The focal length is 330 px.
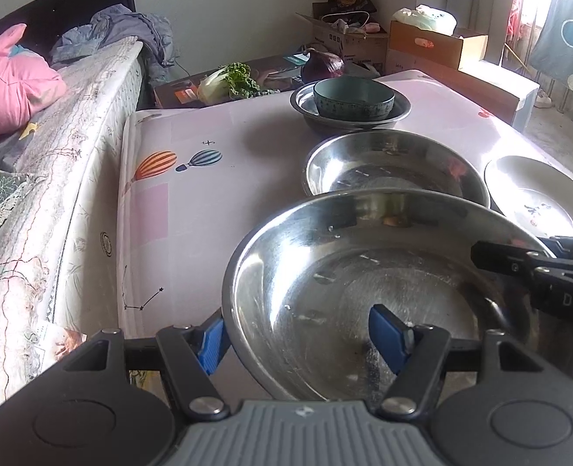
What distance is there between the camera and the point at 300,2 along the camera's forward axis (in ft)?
5.158

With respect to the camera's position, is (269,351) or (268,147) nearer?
(269,351)

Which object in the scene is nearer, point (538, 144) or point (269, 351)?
point (269, 351)

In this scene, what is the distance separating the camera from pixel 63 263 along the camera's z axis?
336 millimetres

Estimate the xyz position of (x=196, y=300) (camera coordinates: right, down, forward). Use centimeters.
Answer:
(-7.6, 5.6, 26.4)

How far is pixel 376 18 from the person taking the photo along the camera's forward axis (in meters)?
1.458

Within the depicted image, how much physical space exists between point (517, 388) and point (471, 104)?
63.3cm

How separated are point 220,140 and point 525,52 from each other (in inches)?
105.69

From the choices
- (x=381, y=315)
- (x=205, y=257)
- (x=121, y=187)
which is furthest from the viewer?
(x=121, y=187)

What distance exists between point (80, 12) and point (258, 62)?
123.7 cm

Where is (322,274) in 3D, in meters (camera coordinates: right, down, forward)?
(0.020, 0.024, 0.183)

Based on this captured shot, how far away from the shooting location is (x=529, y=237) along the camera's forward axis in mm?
154

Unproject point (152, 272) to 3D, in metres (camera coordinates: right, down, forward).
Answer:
(-0.127, 0.037, 0.289)

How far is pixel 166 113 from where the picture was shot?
562 mm

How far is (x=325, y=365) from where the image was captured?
0.148 metres

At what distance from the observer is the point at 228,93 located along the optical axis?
608 mm

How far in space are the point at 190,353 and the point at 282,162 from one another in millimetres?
338

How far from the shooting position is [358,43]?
1.463 metres

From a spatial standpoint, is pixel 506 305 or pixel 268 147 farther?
pixel 268 147

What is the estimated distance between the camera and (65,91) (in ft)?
2.094

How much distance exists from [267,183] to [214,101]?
0.352 meters

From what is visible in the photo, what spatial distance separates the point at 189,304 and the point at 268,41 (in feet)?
6.109

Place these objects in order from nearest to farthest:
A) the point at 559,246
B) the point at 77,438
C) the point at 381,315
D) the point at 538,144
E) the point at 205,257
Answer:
the point at 77,438 < the point at 381,315 < the point at 559,246 < the point at 205,257 < the point at 538,144
